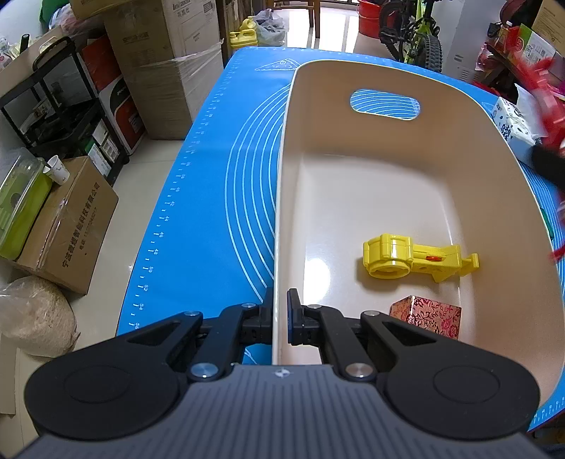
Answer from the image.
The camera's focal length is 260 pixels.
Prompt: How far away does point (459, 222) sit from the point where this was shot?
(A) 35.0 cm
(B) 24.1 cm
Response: B

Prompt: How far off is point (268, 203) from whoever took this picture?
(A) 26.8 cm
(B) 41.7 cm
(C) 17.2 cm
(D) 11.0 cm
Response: A

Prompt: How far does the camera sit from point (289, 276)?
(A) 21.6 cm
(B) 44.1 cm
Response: A

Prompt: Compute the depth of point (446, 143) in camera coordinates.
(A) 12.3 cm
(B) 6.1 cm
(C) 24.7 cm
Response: C

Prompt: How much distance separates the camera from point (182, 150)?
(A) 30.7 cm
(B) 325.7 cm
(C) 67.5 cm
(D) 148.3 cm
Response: A

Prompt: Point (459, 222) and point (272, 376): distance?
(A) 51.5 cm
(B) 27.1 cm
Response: B

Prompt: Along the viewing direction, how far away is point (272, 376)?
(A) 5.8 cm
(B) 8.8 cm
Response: A

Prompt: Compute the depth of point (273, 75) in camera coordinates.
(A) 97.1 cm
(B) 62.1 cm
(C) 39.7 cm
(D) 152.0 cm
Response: C

